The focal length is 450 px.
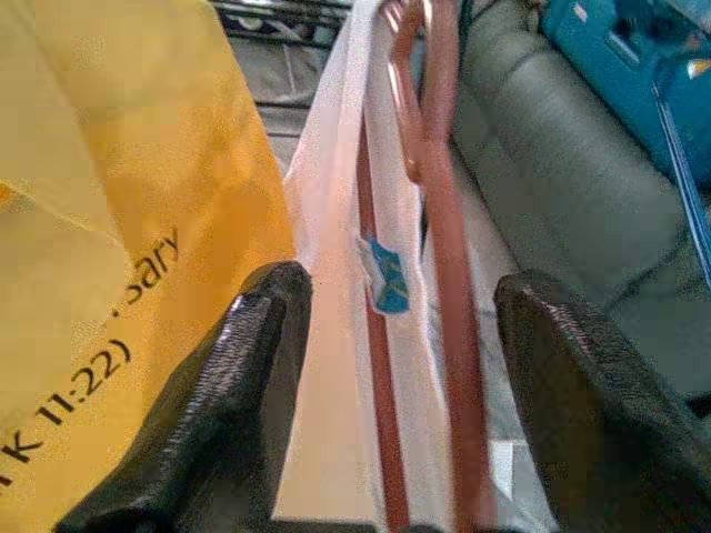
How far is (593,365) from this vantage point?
0.216 ft

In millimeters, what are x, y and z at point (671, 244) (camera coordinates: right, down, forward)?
(496, -28, 701)

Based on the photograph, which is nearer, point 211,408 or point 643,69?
point 211,408

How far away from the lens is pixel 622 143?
77.9cm

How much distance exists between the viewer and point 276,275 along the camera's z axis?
0.087m

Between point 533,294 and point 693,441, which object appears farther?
point 533,294

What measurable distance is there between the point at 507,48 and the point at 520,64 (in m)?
0.071

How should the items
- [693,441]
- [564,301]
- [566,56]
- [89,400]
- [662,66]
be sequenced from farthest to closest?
[566,56] > [662,66] > [89,400] > [564,301] > [693,441]

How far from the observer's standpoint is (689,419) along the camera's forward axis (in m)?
0.060

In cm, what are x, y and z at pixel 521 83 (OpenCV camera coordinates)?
(36.2, -38.2, 96.5)

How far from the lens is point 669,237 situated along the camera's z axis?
70.1 cm

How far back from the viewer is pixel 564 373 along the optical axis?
70mm

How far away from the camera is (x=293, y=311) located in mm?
81

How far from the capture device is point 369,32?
17.8 cm

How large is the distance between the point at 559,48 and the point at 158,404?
1.083 metres

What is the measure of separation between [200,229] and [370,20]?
0.475ft

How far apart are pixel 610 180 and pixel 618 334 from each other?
82.2 centimetres
